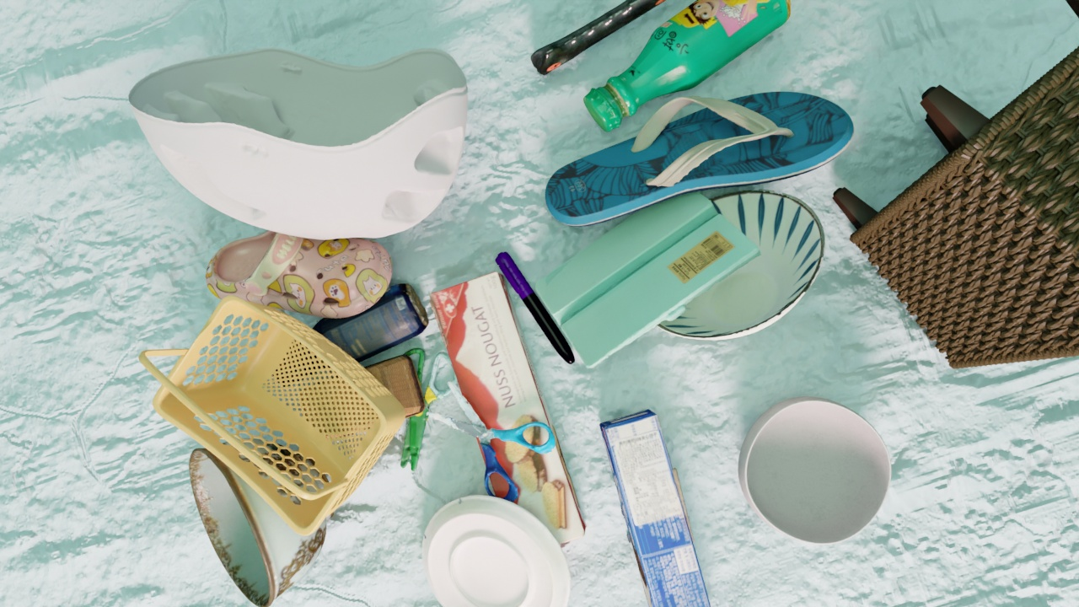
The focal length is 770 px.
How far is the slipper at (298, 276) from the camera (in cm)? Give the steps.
Edge pixels: (206, 269), (390, 282)
True size parallel to the image plane ≈ 17.9 cm
Apparent size = √((390 − 206)² + (282 − 269)²) = 184 px
Distance = focal length × true size / apparent size = 770 × 17.9 / 184 = 74.9 cm
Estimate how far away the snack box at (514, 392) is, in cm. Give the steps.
Edge pixels: (475, 277), (564, 545)
True size parallel to the image plane ≈ 27.9 cm
Apparent size = √((564 − 475)² + (545 − 277)²) = 282 px
Distance = focal length × true size / apparent size = 770 × 27.9 / 282 = 76.2 cm
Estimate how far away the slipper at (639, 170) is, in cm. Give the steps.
Edge pixels: (546, 190), (851, 118)
True size parallel to the image plane ≈ 29.7 cm
Apparent size = √((851 − 546)² + (190 − 118)²) = 313 px
Distance = focal length × true size / apparent size = 770 × 29.7 / 313 = 73.1 cm
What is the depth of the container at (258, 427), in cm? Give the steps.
Edge pixels: (143, 351), (331, 514)
True size parallel to the image plane ≈ 21.0 cm
Apparent size = √((331 − 143)² + (514 − 351)²) = 249 px
Distance = focal length × true size / apparent size = 770 × 21.0 / 249 = 64.9 cm
